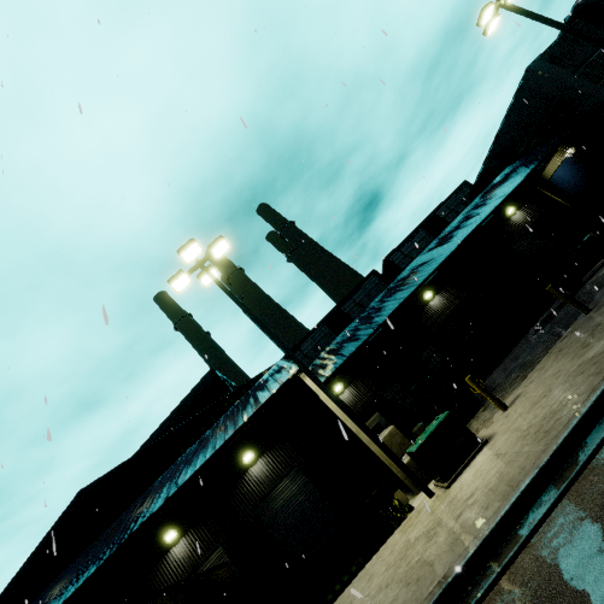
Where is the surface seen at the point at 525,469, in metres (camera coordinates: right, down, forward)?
(3.50, 2.64, 6.29)

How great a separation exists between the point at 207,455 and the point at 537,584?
11.9 metres

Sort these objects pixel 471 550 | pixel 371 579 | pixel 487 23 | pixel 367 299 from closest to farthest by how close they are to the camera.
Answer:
pixel 471 550
pixel 371 579
pixel 487 23
pixel 367 299

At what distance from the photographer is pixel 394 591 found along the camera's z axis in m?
6.90

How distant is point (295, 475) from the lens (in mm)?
19030

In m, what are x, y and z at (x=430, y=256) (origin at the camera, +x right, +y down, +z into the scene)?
(8.45, -3.02, 25.88)

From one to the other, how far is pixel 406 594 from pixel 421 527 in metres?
2.43

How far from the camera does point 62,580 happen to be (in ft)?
53.2

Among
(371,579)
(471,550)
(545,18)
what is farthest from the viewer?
(545,18)

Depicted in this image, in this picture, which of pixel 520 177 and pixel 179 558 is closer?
pixel 179 558

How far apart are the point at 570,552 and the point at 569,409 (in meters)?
3.00

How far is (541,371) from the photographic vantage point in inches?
410

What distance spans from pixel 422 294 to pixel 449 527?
73.0ft

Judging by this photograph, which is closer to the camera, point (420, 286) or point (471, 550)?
point (471, 550)

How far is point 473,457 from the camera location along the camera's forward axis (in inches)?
366

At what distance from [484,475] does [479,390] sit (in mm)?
3255

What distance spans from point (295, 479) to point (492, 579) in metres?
15.1

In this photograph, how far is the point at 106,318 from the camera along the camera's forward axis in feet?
9.20

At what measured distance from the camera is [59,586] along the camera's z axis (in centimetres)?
1546

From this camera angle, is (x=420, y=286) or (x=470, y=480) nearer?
(x=470, y=480)

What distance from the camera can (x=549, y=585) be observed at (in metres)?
4.21

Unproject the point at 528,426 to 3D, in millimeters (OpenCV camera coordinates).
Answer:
(4426, 2439, 7828)

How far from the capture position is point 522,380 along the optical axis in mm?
12438
